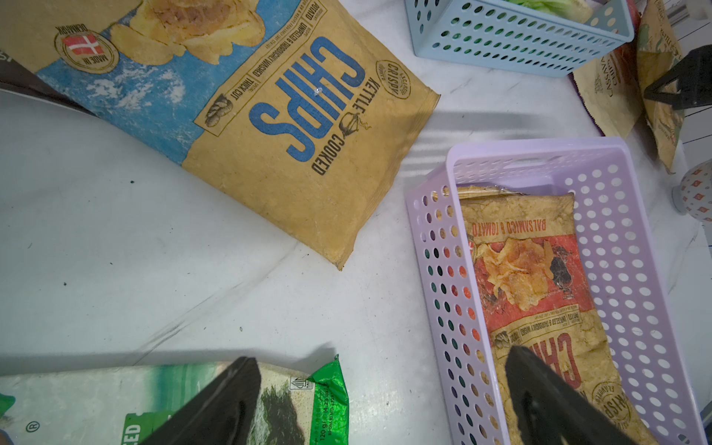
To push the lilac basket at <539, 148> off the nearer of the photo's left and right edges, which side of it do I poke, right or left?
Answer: left
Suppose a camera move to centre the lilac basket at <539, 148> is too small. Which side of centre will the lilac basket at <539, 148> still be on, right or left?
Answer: right
